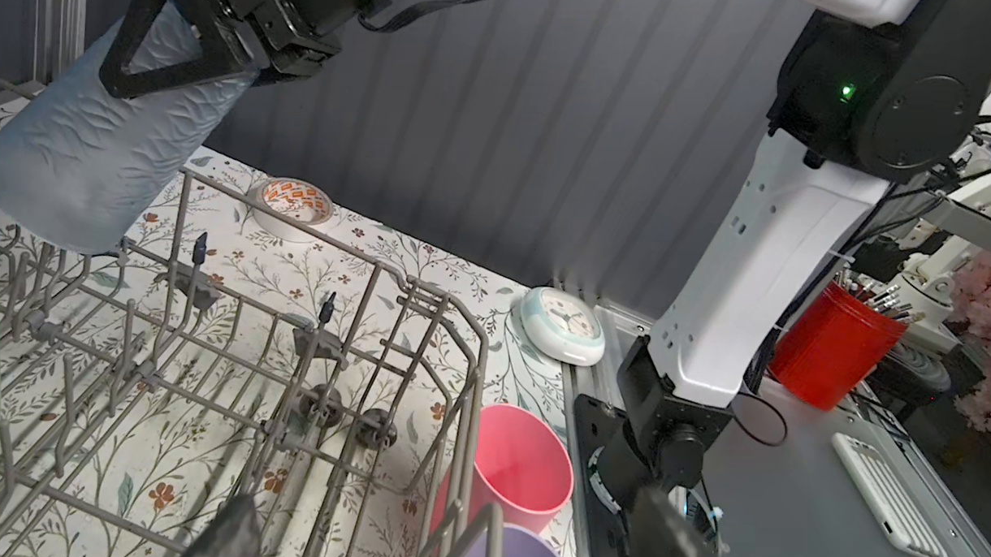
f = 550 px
From the camera's view, which way should the gripper move to reach the pink cup near <521, 481>: left or right?
right
If the dish rack near <94, 356> were knocked straight sideways toward the closer of the photo's left and right edges, which edge would it head for, left or right?
left
